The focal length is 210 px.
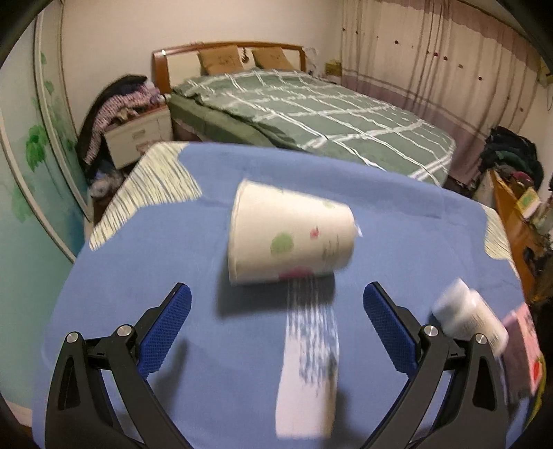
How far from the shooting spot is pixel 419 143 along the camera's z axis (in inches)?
36.94

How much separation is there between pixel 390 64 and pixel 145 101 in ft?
9.330

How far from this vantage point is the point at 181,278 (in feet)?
0.523

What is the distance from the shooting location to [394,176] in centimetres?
24.5

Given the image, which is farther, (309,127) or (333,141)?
(309,127)

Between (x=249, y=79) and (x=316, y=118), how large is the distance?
3.383 feet

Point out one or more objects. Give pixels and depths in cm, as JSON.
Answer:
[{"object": "paper cup", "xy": [290, 238], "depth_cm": 13.5}]

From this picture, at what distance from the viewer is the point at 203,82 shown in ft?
4.539

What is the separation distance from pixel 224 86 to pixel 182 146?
5.009 ft

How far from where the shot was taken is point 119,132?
1.180m

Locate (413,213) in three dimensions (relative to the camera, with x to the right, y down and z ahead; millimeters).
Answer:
(171, -17, 222)

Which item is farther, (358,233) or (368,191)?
(368,191)

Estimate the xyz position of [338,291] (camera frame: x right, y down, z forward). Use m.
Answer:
(0.052, 0.051, 0.160)

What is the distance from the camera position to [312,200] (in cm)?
15.2

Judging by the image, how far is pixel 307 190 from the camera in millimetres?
237

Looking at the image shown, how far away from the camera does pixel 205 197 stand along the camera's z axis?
0.735 ft

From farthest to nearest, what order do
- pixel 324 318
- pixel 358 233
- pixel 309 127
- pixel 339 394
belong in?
pixel 309 127 → pixel 358 233 → pixel 324 318 → pixel 339 394

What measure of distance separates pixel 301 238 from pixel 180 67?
7.087ft
